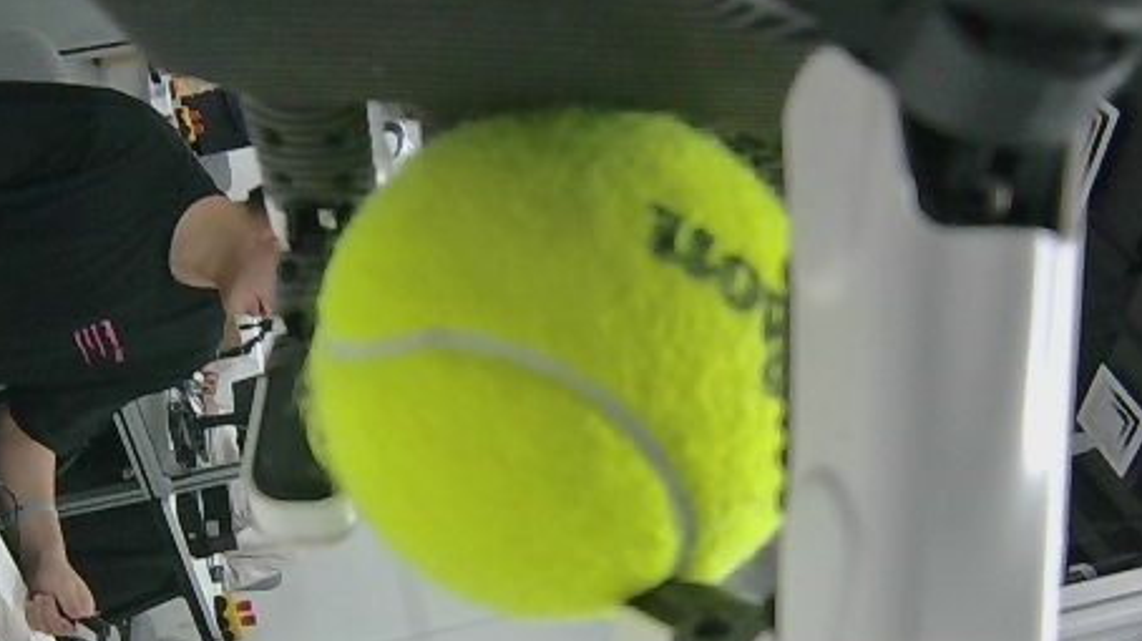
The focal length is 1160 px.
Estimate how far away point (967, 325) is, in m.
0.077
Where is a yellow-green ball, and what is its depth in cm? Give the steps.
Position in the image: (549, 373)
Opposite edges: (540, 615), (553, 115)
Apparent size = sqrt((553 - 540)^2 + (615 - 115)^2) = 500 px
Physical size: about 5.1 cm
Depth = focal length * physical size / apparent size = 1160 * 5.1 / 500 = 11.8 cm
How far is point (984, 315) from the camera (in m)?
0.076
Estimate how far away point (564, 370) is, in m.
0.108
